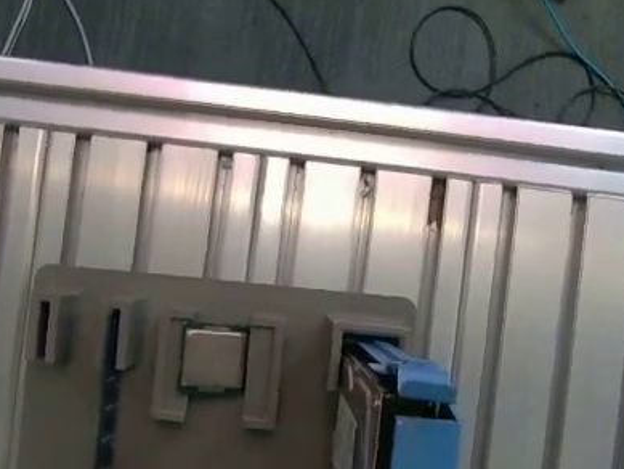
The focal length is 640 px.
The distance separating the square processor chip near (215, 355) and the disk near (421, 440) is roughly 16.3 centimetres.
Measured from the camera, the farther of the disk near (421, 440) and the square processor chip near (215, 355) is the square processor chip.
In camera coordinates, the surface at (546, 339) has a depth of 35.4 centimetres.
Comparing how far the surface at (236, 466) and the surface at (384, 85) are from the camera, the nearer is the surface at (236, 466).
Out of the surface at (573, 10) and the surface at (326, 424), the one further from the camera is the surface at (573, 10).
